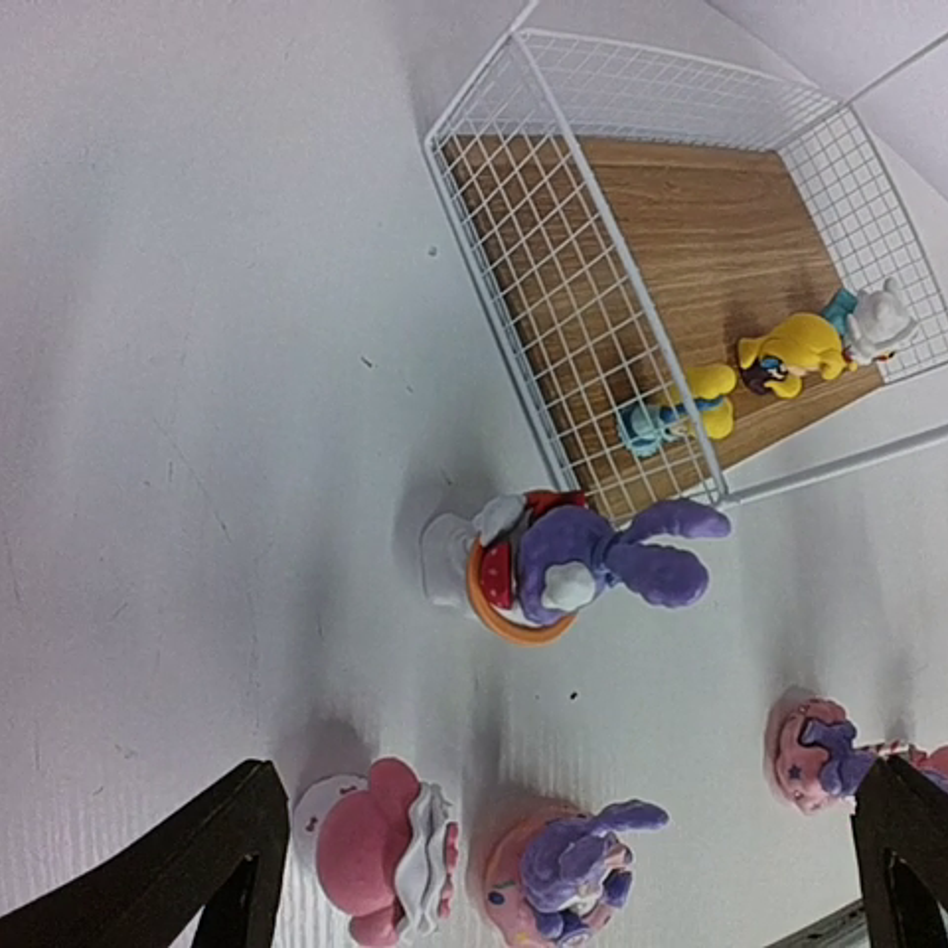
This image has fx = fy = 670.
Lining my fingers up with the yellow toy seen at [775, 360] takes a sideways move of 10cm right.
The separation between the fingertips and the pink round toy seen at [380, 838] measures 10cm.
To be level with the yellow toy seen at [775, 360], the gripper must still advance 26cm.
